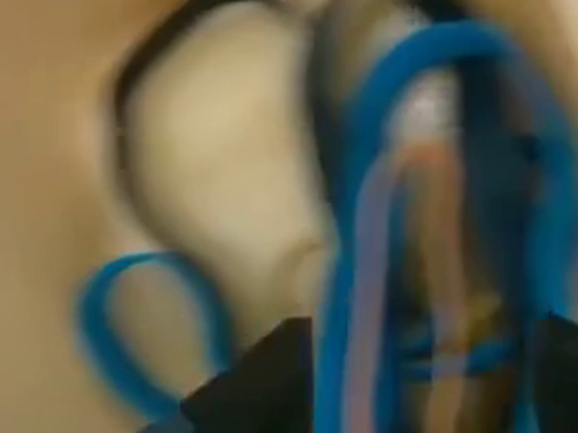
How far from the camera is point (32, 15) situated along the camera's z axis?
0.155 meters

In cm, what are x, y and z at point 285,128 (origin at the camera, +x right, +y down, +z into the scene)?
(0.0, -2.3, 17.9)

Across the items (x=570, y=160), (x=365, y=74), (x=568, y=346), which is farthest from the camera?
(x=365, y=74)

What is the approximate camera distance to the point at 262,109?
0.180 metres

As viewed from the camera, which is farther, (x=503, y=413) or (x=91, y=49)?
(x=91, y=49)

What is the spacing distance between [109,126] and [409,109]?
77mm

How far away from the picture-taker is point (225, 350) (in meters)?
0.172

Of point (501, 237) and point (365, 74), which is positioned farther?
point (365, 74)

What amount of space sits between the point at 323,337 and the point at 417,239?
0.030 meters

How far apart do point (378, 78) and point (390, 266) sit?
4.3 centimetres

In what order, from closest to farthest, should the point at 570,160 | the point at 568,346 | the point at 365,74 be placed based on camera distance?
the point at 568,346, the point at 570,160, the point at 365,74

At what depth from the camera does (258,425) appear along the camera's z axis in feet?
0.231

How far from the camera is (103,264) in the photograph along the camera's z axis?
0.175m

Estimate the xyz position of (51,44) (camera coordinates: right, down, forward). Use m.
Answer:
(-0.055, -0.040, 0.165)

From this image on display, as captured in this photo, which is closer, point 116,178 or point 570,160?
point 570,160

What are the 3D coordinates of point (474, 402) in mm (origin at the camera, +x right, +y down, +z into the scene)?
(42, 42, 149)

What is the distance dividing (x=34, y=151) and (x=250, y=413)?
119mm

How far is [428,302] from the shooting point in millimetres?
148

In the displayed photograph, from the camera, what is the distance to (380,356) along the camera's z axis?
0.148 metres

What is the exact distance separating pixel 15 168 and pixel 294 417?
4.23 inches

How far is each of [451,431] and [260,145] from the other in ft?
0.282

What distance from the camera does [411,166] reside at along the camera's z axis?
0.496ft

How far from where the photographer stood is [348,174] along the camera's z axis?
0.502ft
